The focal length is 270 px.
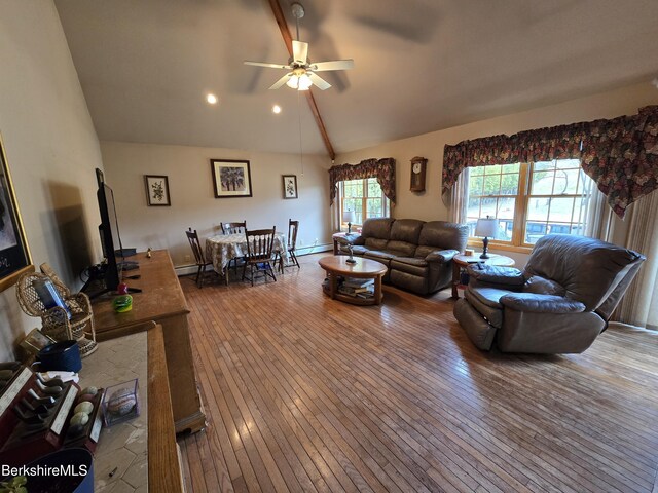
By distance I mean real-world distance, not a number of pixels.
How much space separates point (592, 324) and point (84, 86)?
6.33 m

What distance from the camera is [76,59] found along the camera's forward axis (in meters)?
3.27

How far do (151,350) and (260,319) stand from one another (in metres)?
2.11

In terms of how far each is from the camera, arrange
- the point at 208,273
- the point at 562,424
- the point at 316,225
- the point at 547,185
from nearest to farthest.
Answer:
the point at 562,424 → the point at 547,185 → the point at 208,273 → the point at 316,225

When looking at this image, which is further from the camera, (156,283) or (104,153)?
(104,153)

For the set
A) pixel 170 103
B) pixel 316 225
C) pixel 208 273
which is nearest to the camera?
pixel 170 103

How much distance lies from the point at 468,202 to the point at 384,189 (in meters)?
1.64

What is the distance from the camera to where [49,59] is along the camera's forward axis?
2117mm

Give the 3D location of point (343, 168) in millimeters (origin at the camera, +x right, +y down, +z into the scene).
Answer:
(354, -1843, 6355)

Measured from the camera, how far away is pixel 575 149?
2.98 m

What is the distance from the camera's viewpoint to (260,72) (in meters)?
4.05

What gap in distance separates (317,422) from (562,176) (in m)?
3.87

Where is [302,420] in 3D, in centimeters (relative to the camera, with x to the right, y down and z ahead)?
(-18, 117, 180)

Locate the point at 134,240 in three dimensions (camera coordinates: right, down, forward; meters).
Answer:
(-3.52, -0.10, 4.84)

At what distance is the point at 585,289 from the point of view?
2.20m

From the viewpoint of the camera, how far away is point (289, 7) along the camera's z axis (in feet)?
10.5

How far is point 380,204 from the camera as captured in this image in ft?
19.1

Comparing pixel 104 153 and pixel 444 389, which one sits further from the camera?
pixel 104 153

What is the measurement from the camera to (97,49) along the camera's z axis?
10.6 ft

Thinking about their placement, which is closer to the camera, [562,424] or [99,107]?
[562,424]

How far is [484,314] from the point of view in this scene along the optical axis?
2.47m

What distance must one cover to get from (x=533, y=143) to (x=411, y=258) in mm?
2089

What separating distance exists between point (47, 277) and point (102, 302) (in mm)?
597
